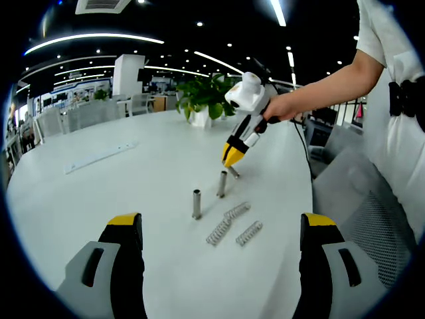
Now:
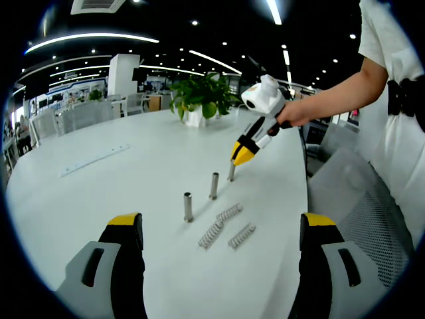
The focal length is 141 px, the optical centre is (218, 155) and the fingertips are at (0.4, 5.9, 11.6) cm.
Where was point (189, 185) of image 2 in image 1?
[197, 183]
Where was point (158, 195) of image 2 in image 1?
[165, 193]
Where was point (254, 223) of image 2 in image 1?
[261, 221]
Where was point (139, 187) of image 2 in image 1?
[144, 186]
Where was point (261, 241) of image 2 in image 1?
[267, 239]
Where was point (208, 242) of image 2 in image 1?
[216, 239]
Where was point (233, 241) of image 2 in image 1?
[240, 238]
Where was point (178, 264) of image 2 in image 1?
[185, 261]
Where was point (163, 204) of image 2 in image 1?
[170, 202]
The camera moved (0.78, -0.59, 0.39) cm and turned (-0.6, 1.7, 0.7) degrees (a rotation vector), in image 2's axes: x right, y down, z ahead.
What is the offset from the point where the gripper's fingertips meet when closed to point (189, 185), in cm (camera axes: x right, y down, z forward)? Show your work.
Same point in image 1: (197, 183)
Lens distortion: small
With the camera's turn undone = (197, 183) rotated by (0.6, -1.7, -0.7) degrees = (193, 182)
Parallax in x = 193 − 189 = 4 px, too small to triangulate
Depth by eye ≈ 30.5 cm
Right of the camera ≈ -6.4 cm
Down from the camera ≈ 6.6 cm
Offset = (right, down, depth) − fingertips = (-6.4, 6.6, 30.5) − (0.4, 5.9, 11.6) = (-6.8, 0.7, 18.9) cm
Between the fingers? no
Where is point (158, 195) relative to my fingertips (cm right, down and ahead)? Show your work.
Same point in image 1: (165, 193)
Lens distortion: small
With the camera's turn undone = (165, 193) rotated by (0.6, -1.7, -0.7) degrees = (161, 193)
Parallax in x = 161 − 158 = 3 px, too small to triangulate
Depth by eye ≈ 26.1 cm
Right of the camera ≈ -12.2 cm
Down from the camera ≈ 8.1 cm
Offset = (right, down, depth) − fingertips = (-12.2, 8.1, 26.1) − (0.4, 5.9, 11.6) = (-12.6, 2.2, 14.5) cm
Between the fingers? no
